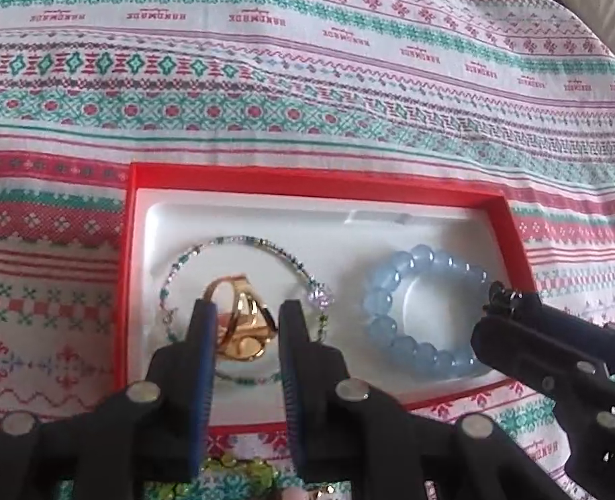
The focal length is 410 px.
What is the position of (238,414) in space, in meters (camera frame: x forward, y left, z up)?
(0.128, 0.021, -0.054)

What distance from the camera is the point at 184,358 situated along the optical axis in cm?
9.0

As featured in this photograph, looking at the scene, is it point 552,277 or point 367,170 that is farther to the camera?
point 552,277

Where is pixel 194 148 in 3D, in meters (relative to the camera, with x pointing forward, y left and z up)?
(0.199, 0.057, 0.051)

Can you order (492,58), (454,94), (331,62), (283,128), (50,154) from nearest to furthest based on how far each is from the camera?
(50,154), (283,128), (331,62), (454,94), (492,58)

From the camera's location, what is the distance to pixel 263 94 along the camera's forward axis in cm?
21.6

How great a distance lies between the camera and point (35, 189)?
15.8 cm

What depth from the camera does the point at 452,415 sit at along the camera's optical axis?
195mm

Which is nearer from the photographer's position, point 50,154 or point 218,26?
point 50,154

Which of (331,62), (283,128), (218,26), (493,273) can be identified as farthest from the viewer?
(331,62)

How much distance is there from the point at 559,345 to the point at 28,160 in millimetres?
230

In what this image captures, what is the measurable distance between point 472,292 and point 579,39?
0.387 metres

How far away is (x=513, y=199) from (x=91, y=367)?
0.902 feet

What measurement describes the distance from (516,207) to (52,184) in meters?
0.284

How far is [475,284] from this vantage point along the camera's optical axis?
18.6cm

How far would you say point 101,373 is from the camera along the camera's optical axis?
0.484ft

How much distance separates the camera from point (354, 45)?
11.34 inches

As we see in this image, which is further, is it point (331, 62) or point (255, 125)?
point (331, 62)

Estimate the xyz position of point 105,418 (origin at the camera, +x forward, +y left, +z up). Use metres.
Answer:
(0.068, 0.037, -0.033)

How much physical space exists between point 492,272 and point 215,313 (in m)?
0.141

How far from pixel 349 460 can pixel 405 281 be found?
11.3 cm

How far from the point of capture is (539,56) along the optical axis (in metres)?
0.365

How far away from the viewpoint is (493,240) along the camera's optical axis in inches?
7.82
